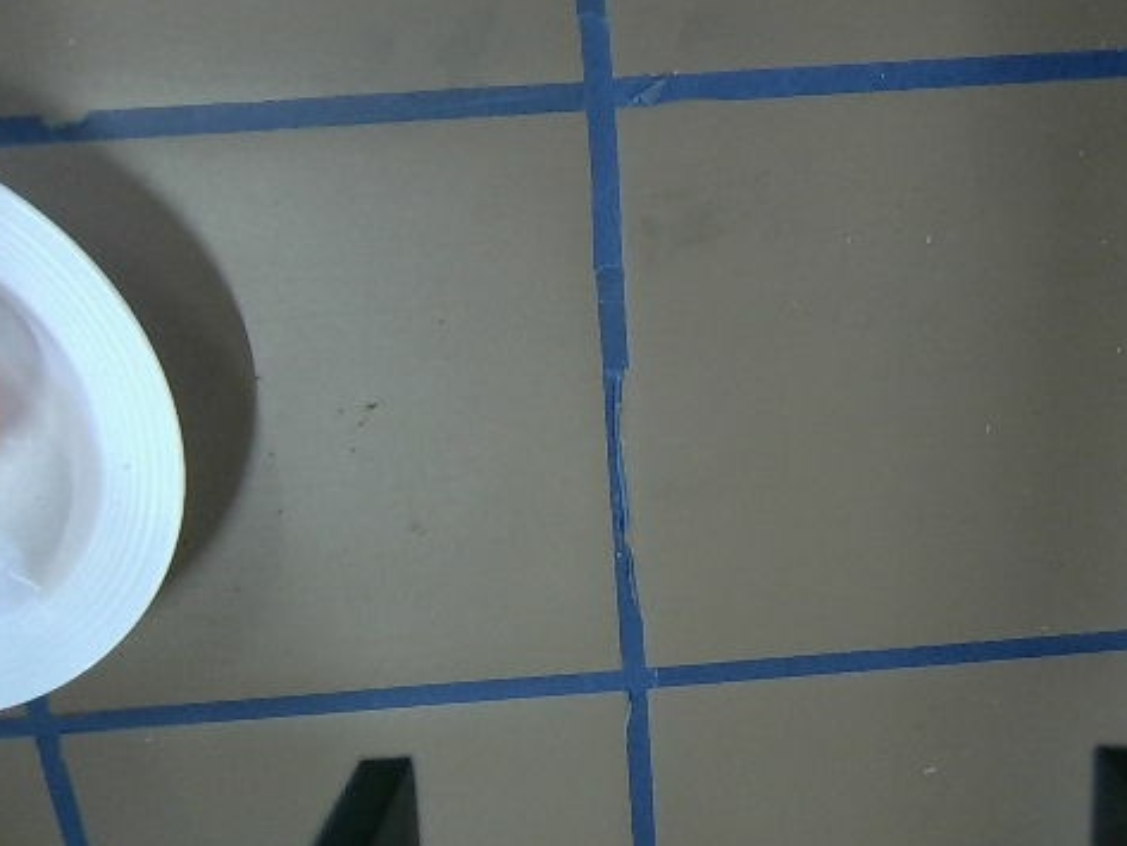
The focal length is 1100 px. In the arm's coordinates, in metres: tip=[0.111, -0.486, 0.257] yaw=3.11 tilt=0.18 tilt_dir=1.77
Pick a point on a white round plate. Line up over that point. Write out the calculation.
White round plate: at (32, 565)
Going straight down, the gripper lands at: (667, 341)
Gap right in the picture: about -0.242 m
Gap up in the picture: about -0.076 m
Picture right, in the arm's axes = (cos(yaw), sin(yaw)) = (cos(3.11), sin(3.11)) = (-1.000, 0.032)
Picture up, in the arm's axes = (-sin(yaw), cos(yaw)) = (-0.032, -1.000)
Move = gap right * picture right + gap up * picture up = -0.242 * (-1.000, 0.032) + (-0.076) * (-0.032, -1.000) = (0.244, 0.068) m
Target = tip + move = (0.111, -0.486) + (0.244, 0.068) = (0.355, -0.418) m
Distance to move = sqrt(0.244^2 + 0.068^2) = 0.253 m
Already lined up (within 0.02 m)? 0.253 >= 0.02, so no
